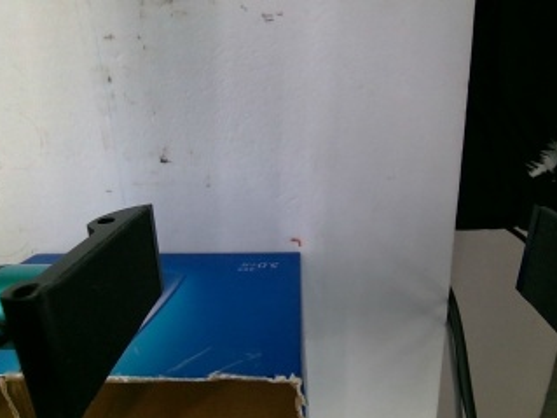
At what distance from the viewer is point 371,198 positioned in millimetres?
334

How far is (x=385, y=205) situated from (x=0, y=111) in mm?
332

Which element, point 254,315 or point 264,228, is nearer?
point 254,315

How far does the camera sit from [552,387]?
1.191 meters

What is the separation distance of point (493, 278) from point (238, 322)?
1033 mm

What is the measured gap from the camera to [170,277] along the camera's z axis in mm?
308

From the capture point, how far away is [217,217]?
0.344 m

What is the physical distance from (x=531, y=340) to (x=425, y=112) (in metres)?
1.163

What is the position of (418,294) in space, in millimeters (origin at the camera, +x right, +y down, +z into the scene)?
(136, 83, 358)

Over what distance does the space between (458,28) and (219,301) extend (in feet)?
0.921

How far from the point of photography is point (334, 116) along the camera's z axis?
1.037 ft

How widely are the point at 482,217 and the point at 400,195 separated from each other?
0.135 metres

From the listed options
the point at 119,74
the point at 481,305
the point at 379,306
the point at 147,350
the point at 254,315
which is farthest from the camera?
the point at 481,305

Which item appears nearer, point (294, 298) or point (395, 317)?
point (294, 298)

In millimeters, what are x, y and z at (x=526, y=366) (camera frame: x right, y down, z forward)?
(801, 509, 1159)

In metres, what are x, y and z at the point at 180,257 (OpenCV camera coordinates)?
(-0.086, 0.043, 0.343)

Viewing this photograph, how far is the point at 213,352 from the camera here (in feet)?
0.708

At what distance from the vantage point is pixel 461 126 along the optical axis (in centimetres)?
31.3

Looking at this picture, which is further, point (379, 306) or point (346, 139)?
point (379, 306)

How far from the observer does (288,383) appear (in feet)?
0.634

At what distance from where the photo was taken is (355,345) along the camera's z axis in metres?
0.376

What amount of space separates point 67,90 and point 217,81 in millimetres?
122

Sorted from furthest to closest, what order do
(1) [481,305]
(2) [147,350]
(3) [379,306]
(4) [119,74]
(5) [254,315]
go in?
(1) [481,305] > (3) [379,306] > (4) [119,74] > (5) [254,315] > (2) [147,350]
